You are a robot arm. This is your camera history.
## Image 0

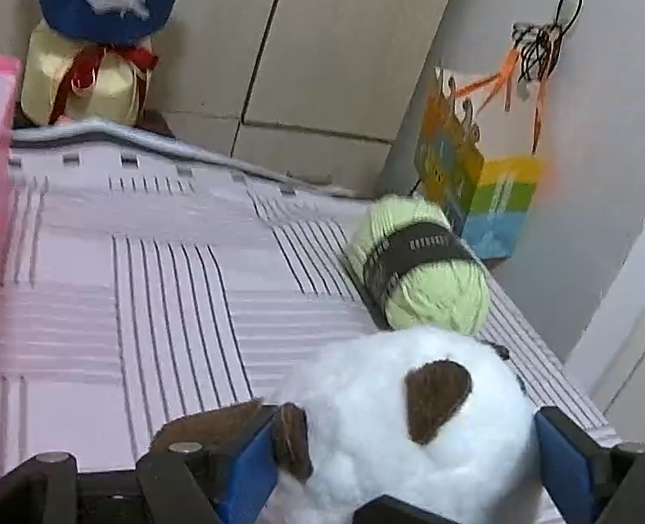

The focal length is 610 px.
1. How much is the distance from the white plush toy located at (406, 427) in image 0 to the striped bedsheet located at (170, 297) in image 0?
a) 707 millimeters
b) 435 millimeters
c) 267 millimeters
c
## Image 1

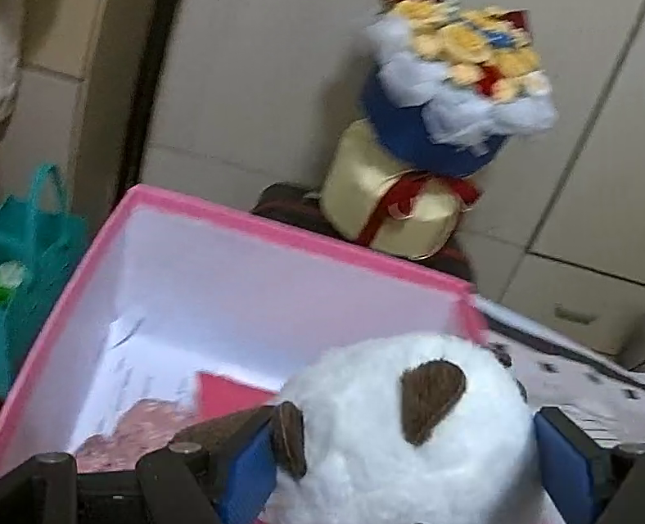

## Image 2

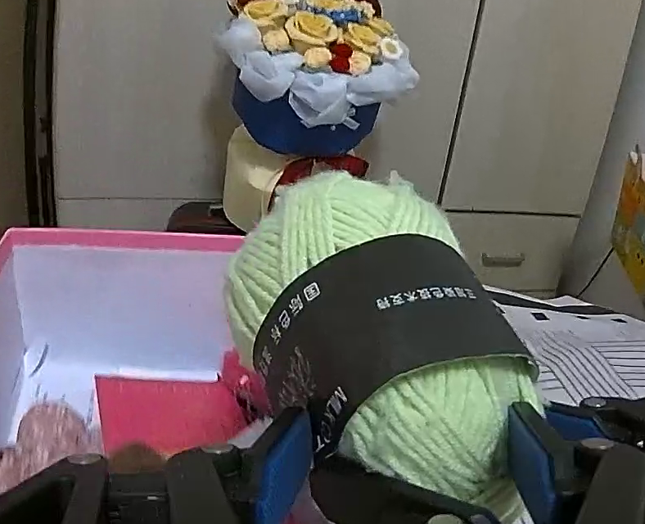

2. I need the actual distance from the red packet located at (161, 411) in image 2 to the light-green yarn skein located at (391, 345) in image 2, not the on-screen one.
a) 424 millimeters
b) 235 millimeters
b
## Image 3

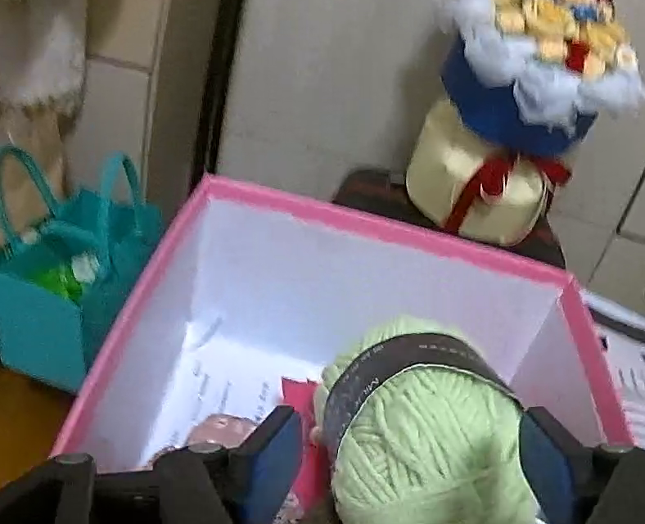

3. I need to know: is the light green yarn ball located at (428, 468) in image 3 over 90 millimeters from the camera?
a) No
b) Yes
b
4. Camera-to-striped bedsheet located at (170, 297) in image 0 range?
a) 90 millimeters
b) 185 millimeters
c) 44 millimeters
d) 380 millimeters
d
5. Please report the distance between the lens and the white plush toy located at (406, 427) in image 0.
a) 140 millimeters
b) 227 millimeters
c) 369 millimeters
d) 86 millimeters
a
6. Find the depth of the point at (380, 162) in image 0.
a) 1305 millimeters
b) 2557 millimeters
a
